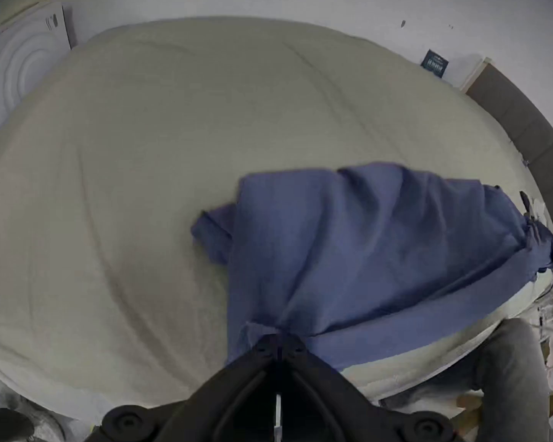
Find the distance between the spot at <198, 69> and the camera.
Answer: 28.6 centimetres
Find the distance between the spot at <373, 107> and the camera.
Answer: 31.2 centimetres
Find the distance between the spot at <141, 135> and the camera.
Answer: 20.0 centimetres
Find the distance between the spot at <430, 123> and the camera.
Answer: 35.5 centimetres
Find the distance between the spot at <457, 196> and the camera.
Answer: 21.1 centimetres
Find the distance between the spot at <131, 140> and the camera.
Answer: 19.6 centimetres
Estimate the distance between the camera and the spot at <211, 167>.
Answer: 19.3 centimetres
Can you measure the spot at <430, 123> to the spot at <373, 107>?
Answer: 16.8 centimetres
